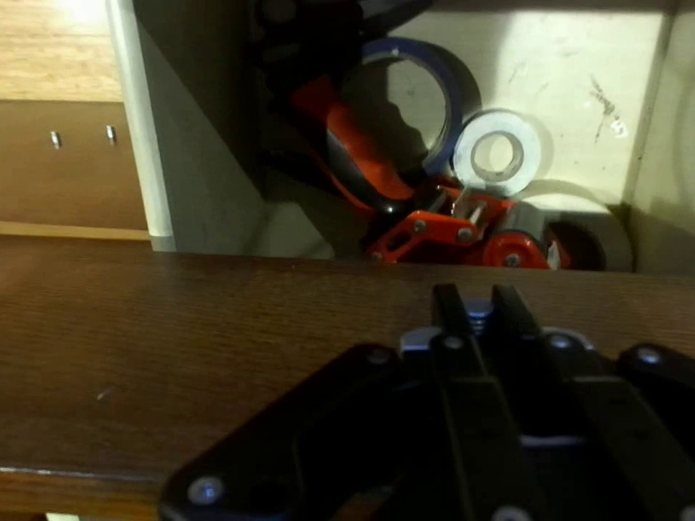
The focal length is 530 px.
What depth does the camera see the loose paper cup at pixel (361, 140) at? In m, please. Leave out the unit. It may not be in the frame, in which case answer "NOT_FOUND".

NOT_FOUND

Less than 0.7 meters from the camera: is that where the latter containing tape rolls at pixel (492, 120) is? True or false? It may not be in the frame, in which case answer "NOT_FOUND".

true

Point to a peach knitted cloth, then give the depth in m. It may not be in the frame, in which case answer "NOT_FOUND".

NOT_FOUND

